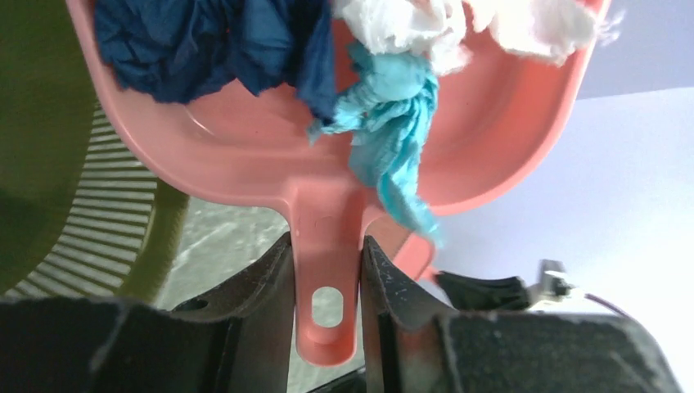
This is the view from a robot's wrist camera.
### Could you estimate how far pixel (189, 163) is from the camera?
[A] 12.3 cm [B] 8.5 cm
[A]

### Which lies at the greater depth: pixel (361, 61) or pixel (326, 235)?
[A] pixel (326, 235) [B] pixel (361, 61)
[A]

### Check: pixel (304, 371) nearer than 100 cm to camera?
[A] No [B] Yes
[B]

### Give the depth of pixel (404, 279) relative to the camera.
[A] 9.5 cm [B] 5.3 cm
[A]

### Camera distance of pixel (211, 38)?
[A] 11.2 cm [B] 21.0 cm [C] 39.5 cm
[A]

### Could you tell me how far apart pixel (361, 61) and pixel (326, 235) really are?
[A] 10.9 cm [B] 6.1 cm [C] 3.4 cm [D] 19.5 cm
[B]

